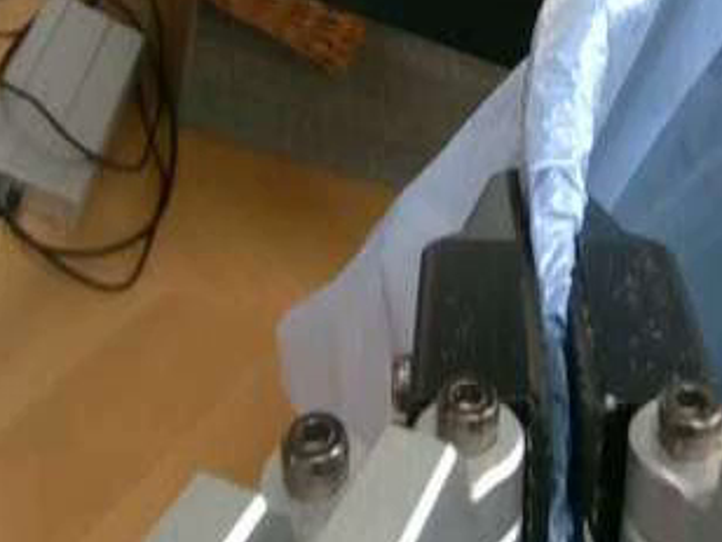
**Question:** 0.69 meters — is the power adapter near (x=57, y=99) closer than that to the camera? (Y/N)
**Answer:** N

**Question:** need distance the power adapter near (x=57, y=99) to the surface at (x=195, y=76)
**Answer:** about 0.187 meters

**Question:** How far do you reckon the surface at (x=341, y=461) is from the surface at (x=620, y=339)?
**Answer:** about 0.038 meters

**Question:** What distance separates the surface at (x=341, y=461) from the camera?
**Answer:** about 0.094 meters

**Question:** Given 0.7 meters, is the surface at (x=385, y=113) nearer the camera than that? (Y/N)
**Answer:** N

